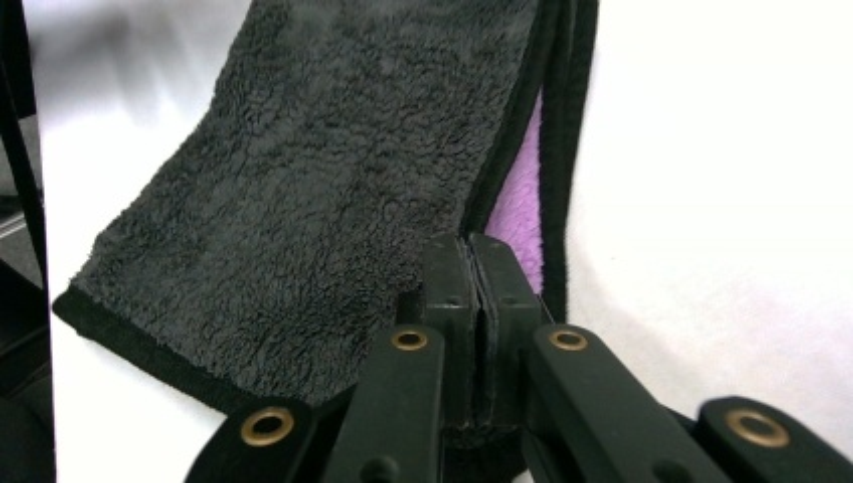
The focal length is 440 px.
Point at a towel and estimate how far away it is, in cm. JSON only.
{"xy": [351, 155], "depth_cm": 15.7}
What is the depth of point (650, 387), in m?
0.12
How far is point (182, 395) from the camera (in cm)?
13.9
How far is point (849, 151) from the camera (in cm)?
15.3
